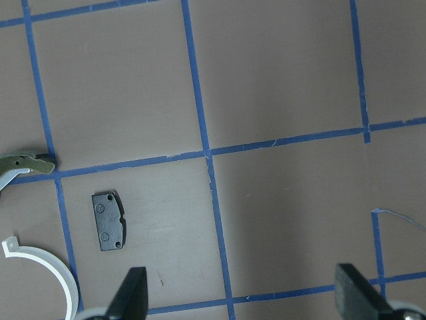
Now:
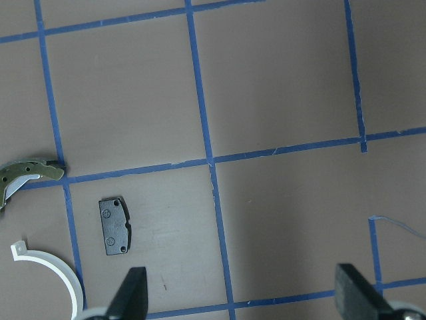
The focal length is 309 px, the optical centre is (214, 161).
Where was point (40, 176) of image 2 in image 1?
[30, 170]
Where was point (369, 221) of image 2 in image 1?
[372, 214]
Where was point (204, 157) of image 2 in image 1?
[201, 149]
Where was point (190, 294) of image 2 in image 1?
[187, 289]
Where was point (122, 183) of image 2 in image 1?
[115, 176]
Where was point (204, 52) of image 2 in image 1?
[199, 38]
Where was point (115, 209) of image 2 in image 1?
[109, 203]
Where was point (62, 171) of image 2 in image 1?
[53, 165]
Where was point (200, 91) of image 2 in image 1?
[195, 80]
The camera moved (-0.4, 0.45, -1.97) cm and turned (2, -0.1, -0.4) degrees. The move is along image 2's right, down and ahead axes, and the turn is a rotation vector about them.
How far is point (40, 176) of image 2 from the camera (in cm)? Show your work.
In image 1: (30, 170)
Lens distortion: small
Without the rotation = (30, 170) rotated by (-2, 0.1, 0.4) degrees = (30, 180)
Parallax in x = 30 - 40 = -10 px
Pixels from centre = 30 - 214 = -184 px
Depth = (focal length × move right - pixels from centre × move ahead) / parallax = (309 × (-0.4) - (-184) × (-1.97)) / (-10) = (-123.6 - 362.48) / (-10) = -486.08 / (-10) = 48.6 cm
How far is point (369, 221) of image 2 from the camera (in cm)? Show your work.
In image 1: (372, 214)
Lens distortion: small
Without the rotation = (372, 214) rotated by (-2, 0.1, 0.4) degrees = (373, 226)
Parallax in y = 226 - 221 = 5 px, too small to triangulate
Depth ≈ 49.1 cm
